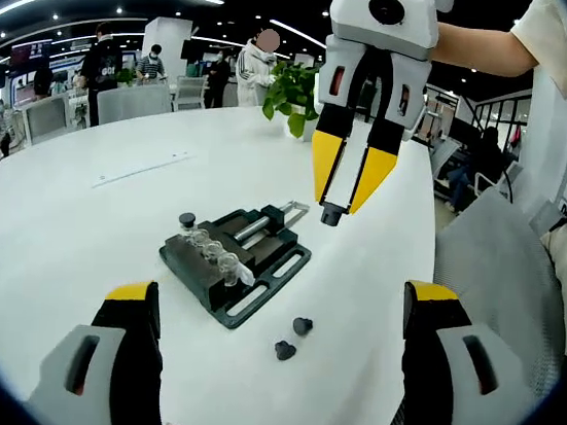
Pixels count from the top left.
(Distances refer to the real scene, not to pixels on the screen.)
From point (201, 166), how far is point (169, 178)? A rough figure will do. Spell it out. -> Nine centimetres.
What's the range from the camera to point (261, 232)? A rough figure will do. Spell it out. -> Twenty-eight centimetres.
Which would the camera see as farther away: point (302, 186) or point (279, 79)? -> Point (279, 79).
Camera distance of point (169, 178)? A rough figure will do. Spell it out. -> Forty centimetres.
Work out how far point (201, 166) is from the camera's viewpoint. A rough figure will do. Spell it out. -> Forty-seven centimetres.
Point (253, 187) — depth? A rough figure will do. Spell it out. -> Forty-two centimetres.
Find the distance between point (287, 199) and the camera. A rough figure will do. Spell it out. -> Forty-one centimetres.
